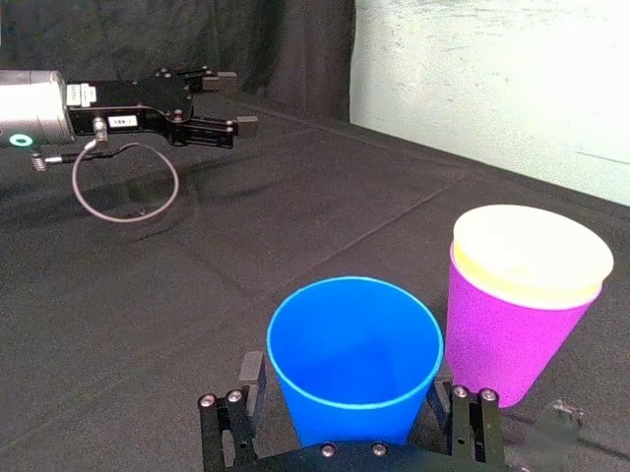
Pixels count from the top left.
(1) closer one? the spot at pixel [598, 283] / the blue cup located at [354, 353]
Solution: the spot at pixel [598, 283]
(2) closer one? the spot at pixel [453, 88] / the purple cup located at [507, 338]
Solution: the purple cup located at [507, 338]
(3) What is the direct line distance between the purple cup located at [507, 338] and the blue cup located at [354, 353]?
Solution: around 6.9 cm
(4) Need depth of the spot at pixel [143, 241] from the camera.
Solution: around 34.4 cm
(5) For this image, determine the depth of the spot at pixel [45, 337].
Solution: around 25.0 cm
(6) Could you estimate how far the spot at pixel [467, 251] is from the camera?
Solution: around 16.3 cm
